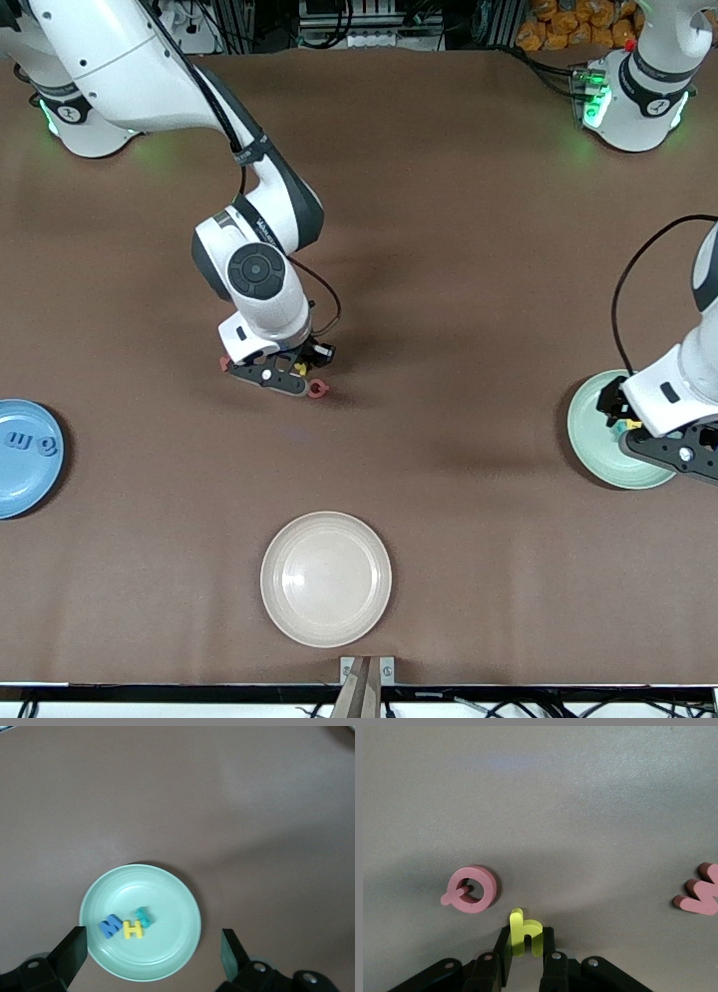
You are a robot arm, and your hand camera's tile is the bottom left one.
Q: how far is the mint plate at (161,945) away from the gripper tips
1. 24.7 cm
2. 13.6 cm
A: 1
